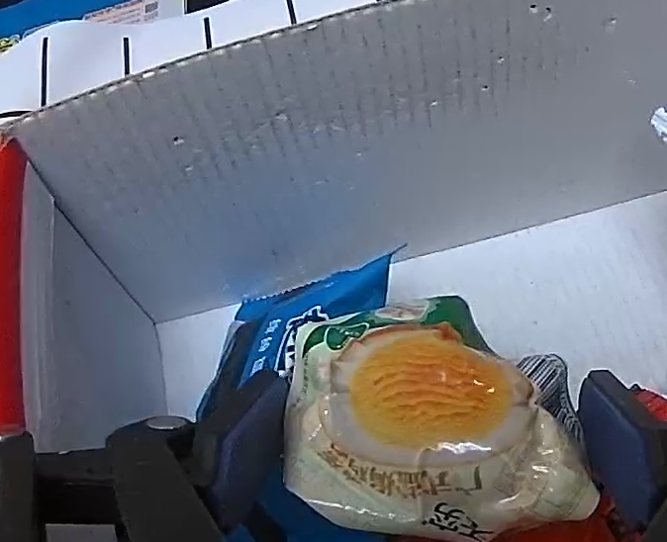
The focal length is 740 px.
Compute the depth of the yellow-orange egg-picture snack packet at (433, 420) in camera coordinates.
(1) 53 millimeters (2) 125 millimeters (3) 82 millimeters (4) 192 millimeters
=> 2
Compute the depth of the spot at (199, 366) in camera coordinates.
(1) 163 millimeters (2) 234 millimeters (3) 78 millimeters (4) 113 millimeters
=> 2
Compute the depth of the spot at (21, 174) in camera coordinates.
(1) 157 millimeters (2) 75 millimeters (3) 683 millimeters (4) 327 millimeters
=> 1
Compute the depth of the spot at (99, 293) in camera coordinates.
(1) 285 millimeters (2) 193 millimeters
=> 2
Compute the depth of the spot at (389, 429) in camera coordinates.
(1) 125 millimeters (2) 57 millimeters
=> 1
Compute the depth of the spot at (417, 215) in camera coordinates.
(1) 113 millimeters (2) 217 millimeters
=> 2
